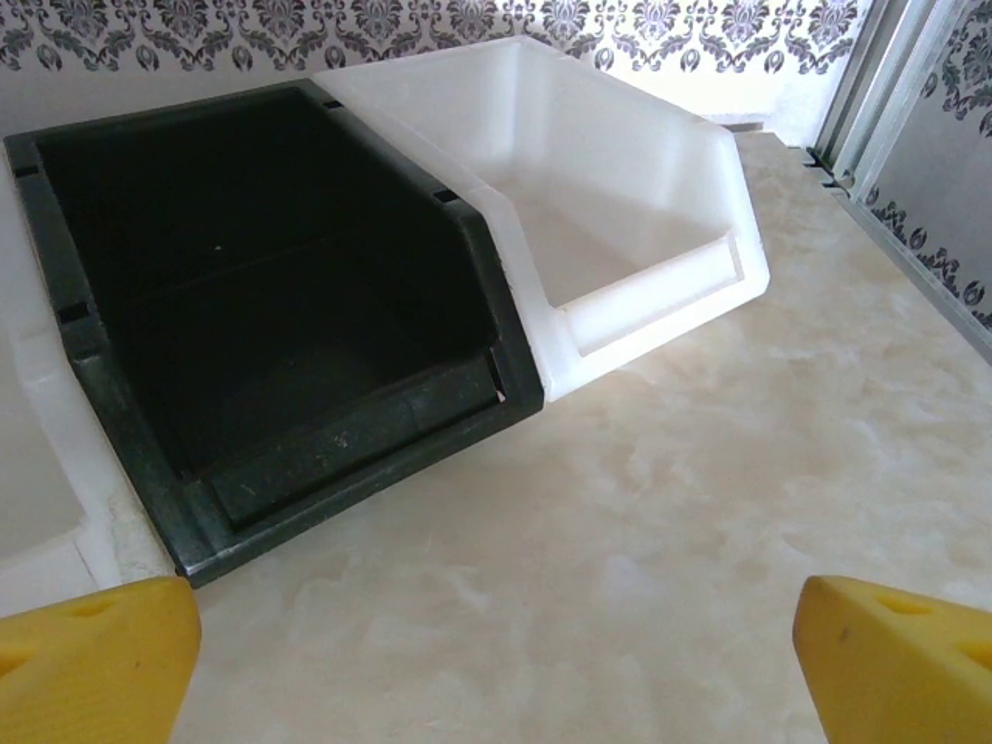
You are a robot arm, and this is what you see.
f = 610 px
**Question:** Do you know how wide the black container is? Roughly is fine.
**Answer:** The real-world width of the black container is close to 0.12 meters.

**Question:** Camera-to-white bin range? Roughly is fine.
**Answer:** The camera sees the white bin at a depth of 0.31 meters.

